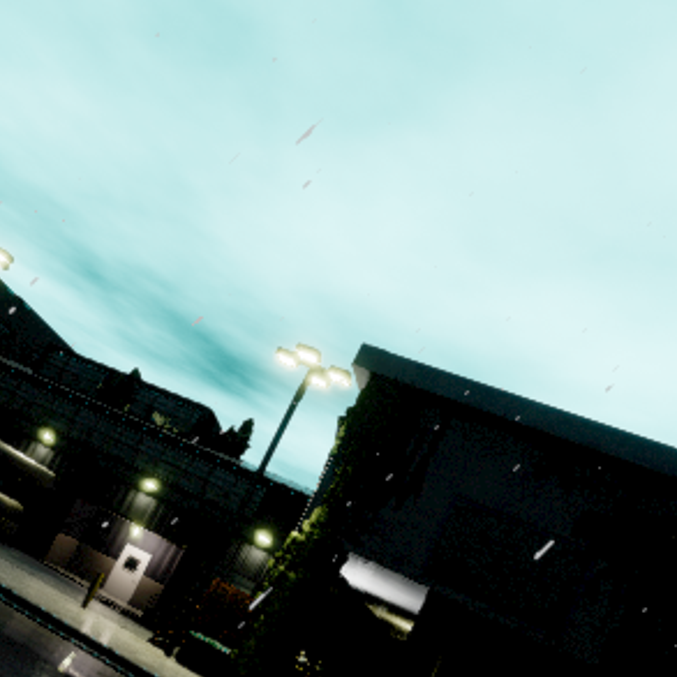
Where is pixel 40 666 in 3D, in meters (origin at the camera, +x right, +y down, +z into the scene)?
(-5.13, 5.69, 11.49)

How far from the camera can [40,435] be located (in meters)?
34.0

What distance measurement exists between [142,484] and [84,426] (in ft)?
14.9

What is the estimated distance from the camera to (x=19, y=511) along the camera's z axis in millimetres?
31757

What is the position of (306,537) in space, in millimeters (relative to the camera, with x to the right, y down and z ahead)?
(-920, 5715, 20401)

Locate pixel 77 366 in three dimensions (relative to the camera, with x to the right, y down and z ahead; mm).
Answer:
(-14351, 1650, 39294)

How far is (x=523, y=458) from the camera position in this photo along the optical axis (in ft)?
69.8

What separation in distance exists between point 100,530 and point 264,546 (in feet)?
29.5

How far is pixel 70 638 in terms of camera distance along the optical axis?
50.4 feet

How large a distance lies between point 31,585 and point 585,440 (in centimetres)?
1572

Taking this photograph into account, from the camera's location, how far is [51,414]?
34654mm

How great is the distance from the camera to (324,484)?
21138mm

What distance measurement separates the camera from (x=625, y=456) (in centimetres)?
1980

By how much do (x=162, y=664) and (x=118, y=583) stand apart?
52.1ft

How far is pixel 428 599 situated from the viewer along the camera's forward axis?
19310 millimetres

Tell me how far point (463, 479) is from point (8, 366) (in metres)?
25.3

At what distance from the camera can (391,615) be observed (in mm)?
32354
